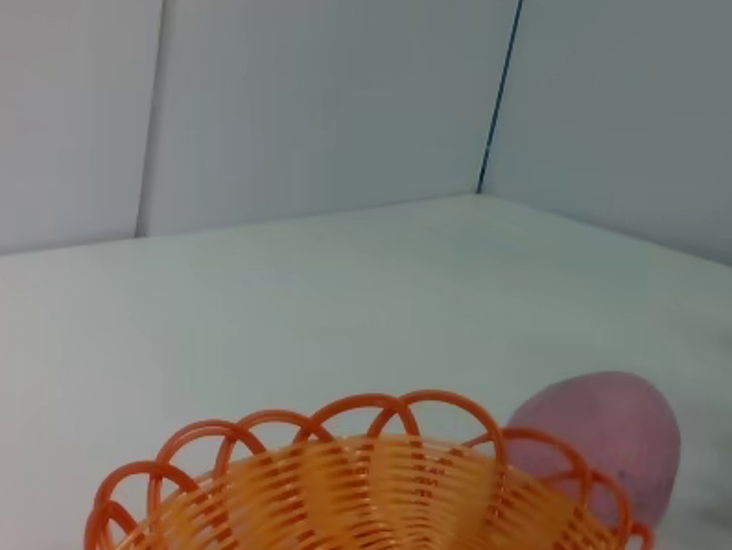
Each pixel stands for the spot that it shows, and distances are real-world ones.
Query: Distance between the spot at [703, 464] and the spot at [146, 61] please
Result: About 336 mm, straight-line.
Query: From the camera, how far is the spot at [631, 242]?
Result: 839 mm or so.
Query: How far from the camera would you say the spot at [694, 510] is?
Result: I'd estimate 420 mm.
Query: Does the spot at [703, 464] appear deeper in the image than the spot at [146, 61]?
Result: no
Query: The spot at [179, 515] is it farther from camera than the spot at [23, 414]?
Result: no
